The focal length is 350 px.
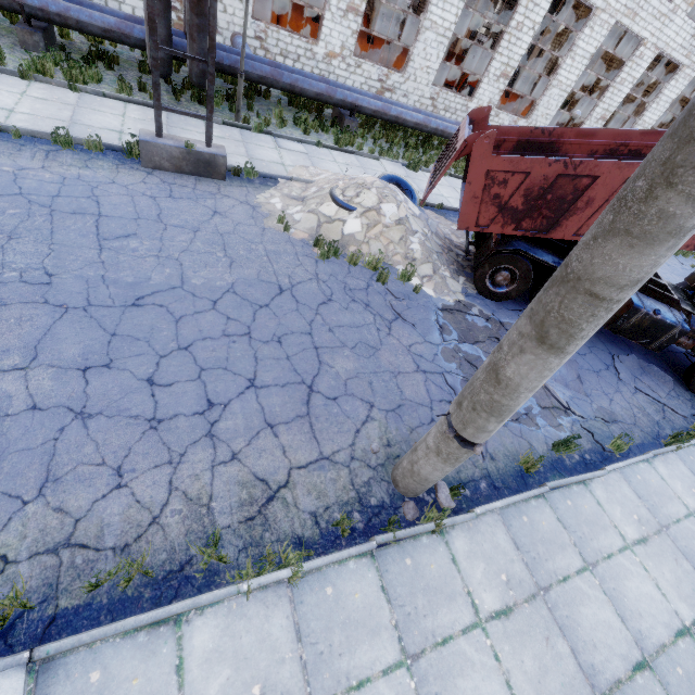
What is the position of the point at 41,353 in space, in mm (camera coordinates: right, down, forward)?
(-3766, 74, 4281)

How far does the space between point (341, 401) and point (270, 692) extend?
317 cm

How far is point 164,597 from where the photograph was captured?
10.4ft

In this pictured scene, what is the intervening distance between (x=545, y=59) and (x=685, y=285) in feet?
125

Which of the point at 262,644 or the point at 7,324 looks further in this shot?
the point at 7,324

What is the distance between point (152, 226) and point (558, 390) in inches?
339

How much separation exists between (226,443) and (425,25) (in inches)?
793

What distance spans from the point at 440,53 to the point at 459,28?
2210cm

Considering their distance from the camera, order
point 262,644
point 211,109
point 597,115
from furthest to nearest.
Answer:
point 597,115, point 211,109, point 262,644

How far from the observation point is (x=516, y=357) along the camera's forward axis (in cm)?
261

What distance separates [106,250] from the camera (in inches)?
226

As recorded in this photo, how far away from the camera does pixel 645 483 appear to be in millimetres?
6156

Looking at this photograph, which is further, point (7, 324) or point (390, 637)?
point (7, 324)

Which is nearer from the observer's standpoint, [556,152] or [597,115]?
[556,152]

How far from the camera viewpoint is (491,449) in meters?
5.56

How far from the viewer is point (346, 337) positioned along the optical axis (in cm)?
620

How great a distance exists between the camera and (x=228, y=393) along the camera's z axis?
473cm

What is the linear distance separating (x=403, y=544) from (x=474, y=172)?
656 centimetres

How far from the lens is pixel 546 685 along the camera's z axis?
367 cm

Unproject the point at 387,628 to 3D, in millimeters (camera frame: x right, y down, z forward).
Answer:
(406, 2875, 3559)

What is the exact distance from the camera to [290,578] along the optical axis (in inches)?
138

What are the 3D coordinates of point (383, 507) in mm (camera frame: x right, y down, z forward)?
(458, 2015, 4371)

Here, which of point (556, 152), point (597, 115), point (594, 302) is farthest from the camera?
point (597, 115)
